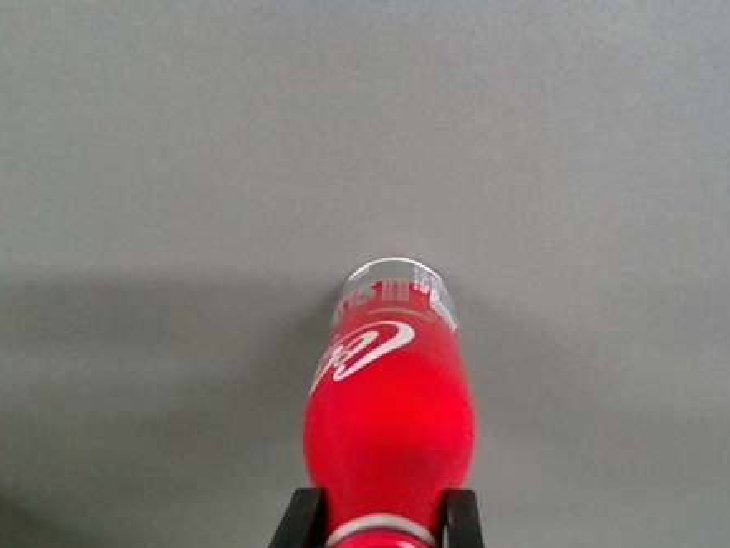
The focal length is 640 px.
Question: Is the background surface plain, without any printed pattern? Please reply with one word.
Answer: Yes

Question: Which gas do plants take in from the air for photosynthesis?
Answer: Carbon dioxide

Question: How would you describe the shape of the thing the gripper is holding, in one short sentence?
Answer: It is rounded and curvy, with a wide body that narrows toward the gripper.

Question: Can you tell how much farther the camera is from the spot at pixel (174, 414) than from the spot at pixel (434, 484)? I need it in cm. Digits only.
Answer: 16.3

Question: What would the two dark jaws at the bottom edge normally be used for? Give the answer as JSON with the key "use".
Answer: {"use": "gripping and holding objects"}

